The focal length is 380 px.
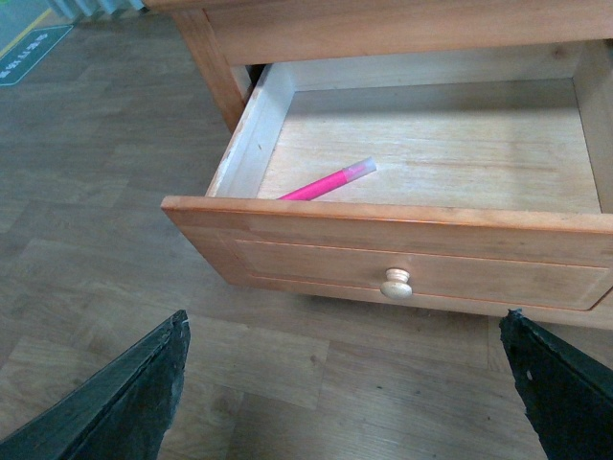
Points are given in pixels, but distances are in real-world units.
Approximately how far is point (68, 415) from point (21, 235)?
112.5 centimetres

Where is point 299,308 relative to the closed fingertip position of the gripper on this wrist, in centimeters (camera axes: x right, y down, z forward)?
(-2.1, 10.7, 57.5)

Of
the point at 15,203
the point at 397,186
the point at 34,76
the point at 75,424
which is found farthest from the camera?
the point at 34,76

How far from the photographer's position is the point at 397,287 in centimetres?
28.6

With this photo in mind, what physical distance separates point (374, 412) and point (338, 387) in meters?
0.064

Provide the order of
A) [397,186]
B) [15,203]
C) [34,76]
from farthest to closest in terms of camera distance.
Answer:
[34,76], [15,203], [397,186]

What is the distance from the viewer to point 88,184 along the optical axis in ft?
3.310

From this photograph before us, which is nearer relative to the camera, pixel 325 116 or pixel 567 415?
pixel 567 415

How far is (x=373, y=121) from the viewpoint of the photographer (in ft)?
1.479

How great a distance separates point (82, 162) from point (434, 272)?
3.585 ft

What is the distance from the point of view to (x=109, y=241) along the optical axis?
2.873 feet

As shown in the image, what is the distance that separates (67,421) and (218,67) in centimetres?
39.3

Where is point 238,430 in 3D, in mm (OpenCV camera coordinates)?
(-107, 303, 585)

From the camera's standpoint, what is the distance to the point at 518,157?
382 millimetres

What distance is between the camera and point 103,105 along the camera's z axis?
1.218m

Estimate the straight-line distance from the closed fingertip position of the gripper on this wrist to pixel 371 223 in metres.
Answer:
0.160

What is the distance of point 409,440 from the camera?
527mm

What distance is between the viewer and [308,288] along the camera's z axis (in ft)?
1.233

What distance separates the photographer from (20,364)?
2.445 ft

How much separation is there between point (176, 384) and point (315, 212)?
0.596 feet

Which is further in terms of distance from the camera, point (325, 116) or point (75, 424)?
point (325, 116)

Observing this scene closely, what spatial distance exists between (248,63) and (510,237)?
29.5cm

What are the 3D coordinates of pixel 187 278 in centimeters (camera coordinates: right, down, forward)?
(-24.1, 8.8, 76.8)

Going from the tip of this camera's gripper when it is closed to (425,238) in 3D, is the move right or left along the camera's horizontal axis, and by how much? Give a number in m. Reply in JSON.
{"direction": "right", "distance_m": 0.071}

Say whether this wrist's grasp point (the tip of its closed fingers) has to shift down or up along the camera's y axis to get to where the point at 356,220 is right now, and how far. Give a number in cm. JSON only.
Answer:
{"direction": "up", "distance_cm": 3.2}

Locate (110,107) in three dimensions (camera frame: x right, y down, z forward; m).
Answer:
(-0.623, -0.403, 1.201)

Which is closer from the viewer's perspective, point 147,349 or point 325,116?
point 147,349
